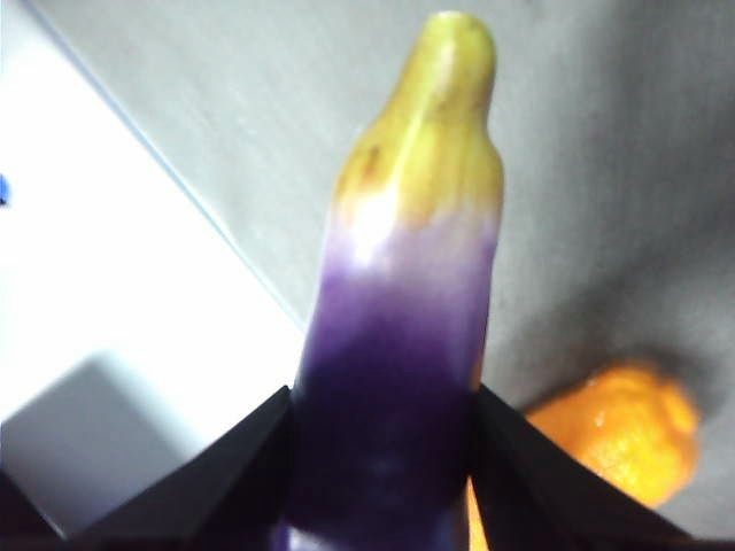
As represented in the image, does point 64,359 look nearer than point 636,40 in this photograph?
No

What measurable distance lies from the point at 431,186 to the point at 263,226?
0.486 ft

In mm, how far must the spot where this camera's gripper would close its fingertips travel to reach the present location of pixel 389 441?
34

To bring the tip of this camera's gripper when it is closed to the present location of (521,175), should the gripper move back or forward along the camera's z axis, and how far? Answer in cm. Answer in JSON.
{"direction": "forward", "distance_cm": 5.6}

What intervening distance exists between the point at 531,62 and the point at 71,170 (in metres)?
0.21

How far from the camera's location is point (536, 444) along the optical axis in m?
0.09

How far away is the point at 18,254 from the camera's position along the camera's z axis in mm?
283

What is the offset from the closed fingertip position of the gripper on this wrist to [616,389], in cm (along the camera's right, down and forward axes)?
(7.9, 0.9, 5.0)

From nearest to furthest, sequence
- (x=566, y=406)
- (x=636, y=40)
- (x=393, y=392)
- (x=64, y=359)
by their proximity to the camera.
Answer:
(x=393, y=392)
(x=636, y=40)
(x=566, y=406)
(x=64, y=359)

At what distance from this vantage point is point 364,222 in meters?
0.09

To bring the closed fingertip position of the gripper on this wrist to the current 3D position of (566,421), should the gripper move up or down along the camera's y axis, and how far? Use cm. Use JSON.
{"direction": "down", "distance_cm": 2.1}

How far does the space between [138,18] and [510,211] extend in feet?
0.53

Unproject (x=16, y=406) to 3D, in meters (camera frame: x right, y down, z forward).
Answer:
(-0.239, 0.088, 0.344)

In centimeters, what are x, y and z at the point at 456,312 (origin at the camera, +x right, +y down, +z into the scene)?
(1.4, 0.7, 9.1)

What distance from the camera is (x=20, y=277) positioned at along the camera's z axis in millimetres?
290

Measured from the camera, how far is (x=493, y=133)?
0.580 feet

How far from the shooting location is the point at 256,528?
0.293 feet

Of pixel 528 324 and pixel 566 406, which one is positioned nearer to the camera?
pixel 566 406

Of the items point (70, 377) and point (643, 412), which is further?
point (70, 377)

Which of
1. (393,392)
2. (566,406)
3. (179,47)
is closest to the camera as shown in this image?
(393,392)

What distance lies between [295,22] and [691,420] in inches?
7.53

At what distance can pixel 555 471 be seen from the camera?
0.08 metres

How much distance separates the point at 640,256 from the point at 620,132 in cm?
4.4

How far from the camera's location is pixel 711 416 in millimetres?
195

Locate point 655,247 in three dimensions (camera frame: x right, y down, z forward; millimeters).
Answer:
(94, -9, 176)

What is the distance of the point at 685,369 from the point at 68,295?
296 millimetres

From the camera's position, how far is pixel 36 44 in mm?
223
